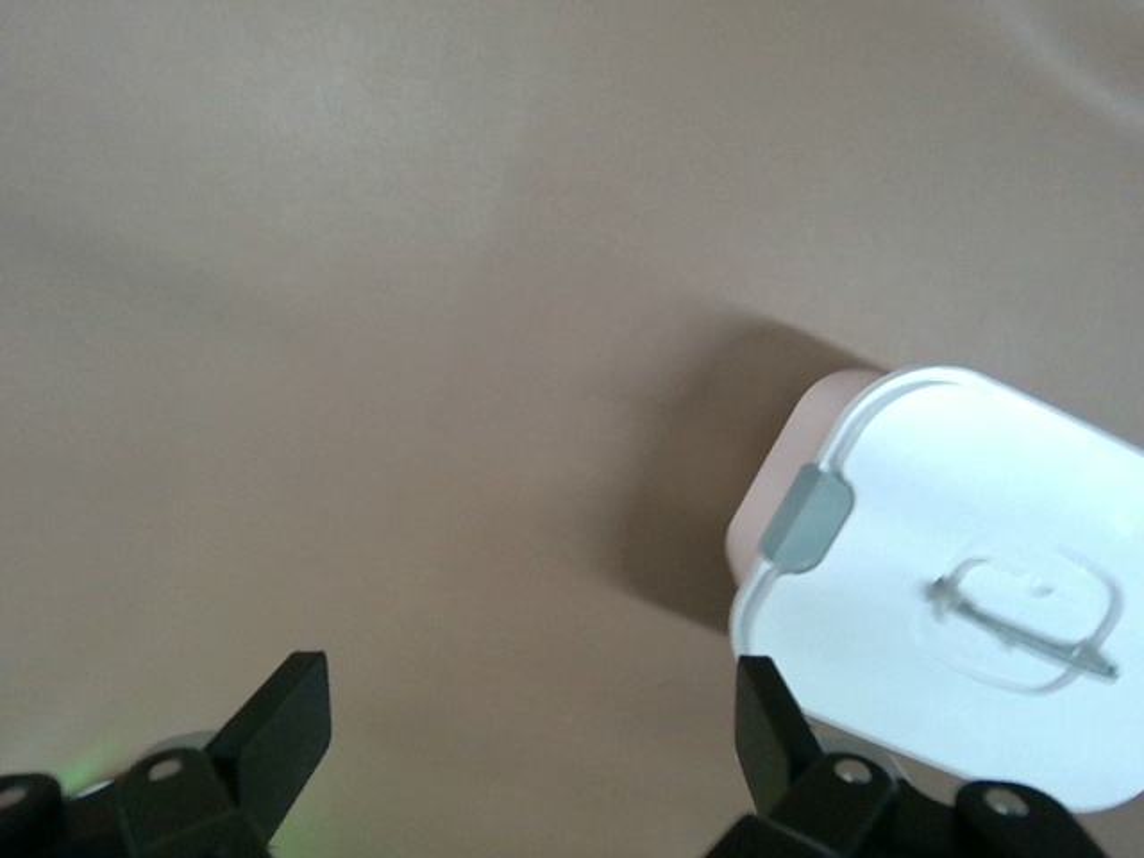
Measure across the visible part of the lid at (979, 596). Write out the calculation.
Physical size: about 24.1 cm
Edges: (914, 756), (1055, 412)
Size in the image = sqrt((1055 - 914)^2 + (756 - 412)^2) = 372 px
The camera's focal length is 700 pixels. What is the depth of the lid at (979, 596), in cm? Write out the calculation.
Depth = focal length * physical size / size in the image = 700 * 24.1 / 372 = 45.3 cm
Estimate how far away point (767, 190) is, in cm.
50.9
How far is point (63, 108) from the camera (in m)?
0.491
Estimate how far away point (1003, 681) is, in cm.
44.7
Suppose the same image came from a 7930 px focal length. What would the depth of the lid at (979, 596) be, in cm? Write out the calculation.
Depth = focal length * physical size / size in the image = 7930 * 24.1 / 372 = 513.7 cm
